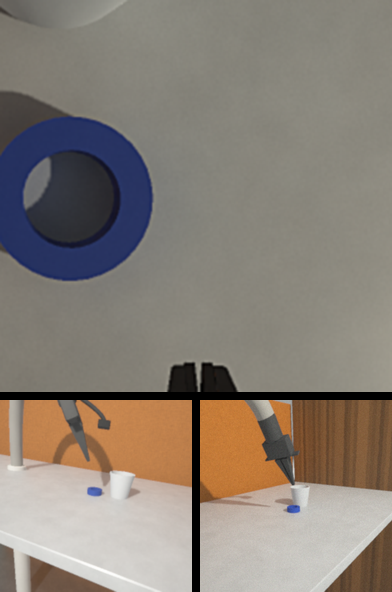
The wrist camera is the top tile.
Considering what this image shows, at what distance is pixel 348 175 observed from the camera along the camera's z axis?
240 mm

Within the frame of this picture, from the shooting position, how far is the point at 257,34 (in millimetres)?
230

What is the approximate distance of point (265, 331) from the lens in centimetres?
23.4

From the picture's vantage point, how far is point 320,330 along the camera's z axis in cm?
23.9

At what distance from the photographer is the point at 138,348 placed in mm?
222

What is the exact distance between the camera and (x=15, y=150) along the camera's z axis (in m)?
0.19

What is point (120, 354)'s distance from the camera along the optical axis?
8.68 inches
